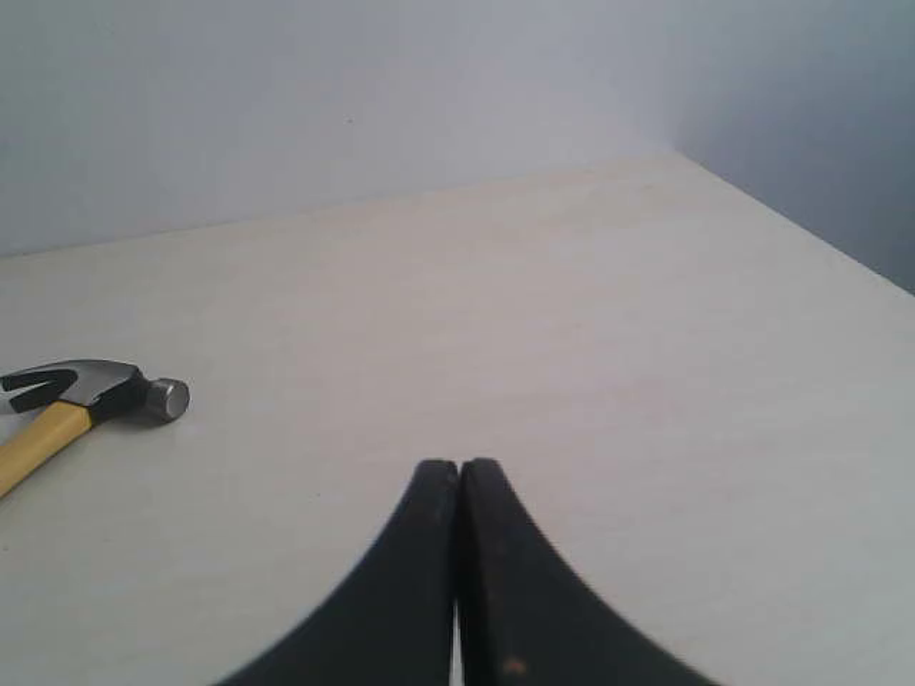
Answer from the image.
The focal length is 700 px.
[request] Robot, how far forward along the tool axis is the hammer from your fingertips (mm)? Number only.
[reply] 277
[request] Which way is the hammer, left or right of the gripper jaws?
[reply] left
